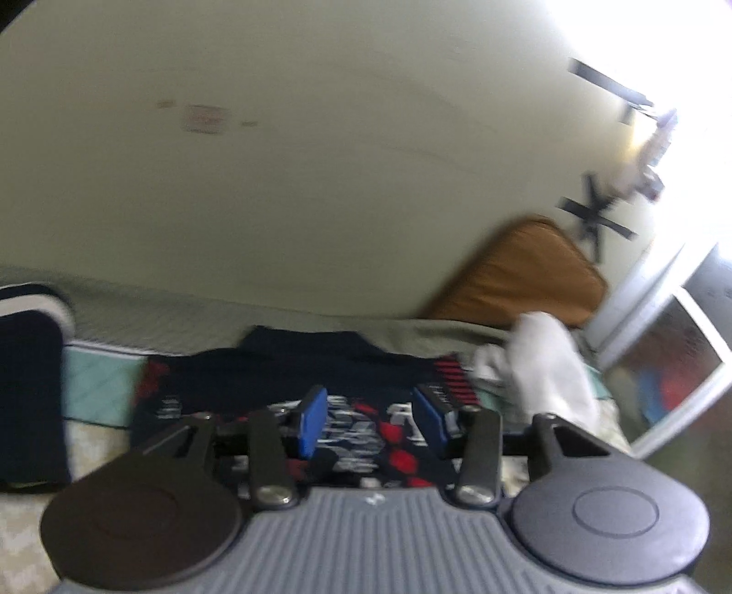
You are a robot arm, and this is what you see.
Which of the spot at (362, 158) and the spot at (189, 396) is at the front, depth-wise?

The closer one is the spot at (189, 396).

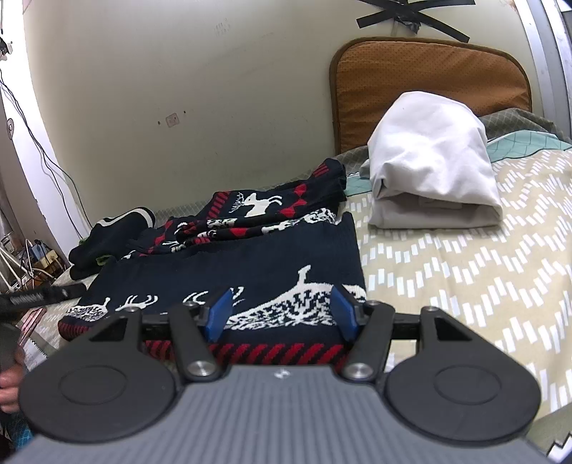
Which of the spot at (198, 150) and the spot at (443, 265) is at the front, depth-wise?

The closer one is the spot at (443, 265).

